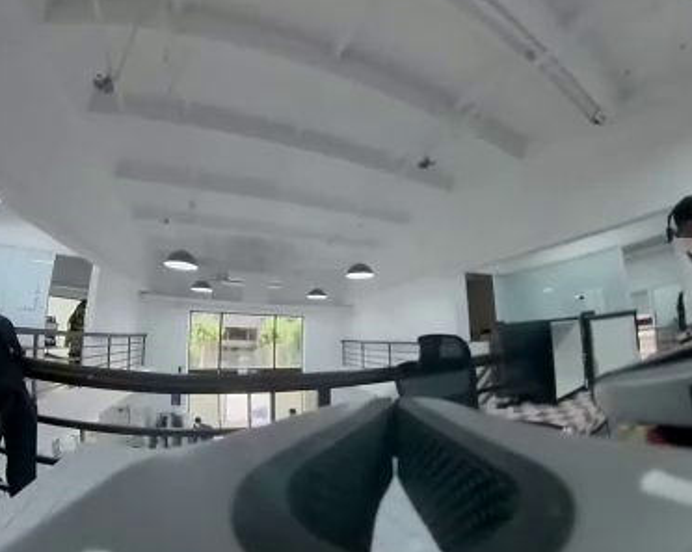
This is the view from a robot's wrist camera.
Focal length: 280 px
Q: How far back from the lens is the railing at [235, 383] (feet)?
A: 3.7 ft.
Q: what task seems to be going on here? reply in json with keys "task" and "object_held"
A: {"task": "unclear, no manipulation is visible and the gripper is just facing out over an office space", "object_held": null}
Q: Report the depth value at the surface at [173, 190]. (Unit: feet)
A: 12.6 ft.
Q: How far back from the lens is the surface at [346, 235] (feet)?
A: 17.8 ft.
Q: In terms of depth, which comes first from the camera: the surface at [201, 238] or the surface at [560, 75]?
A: The surface at [560, 75].
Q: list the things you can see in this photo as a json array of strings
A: ["gripper fingers", "dark railings", "hanging lamps", "ceiling beams", "tall windows", "office chair", "partitions", "person in dark clothes", "person at the right edge"]
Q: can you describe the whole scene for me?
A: it's a bright, white office-like space seen from an upper level, with dark railings, ceiling beams and dome-shaped hanging lamps. tall windows at the far end show some greenery, and there's a dark chair and some partitions on the right. a person in dark clothes is partly visible on the left, another person's head peeks in at the right edge, and the gripper's grey and black fingers fill the bottom.
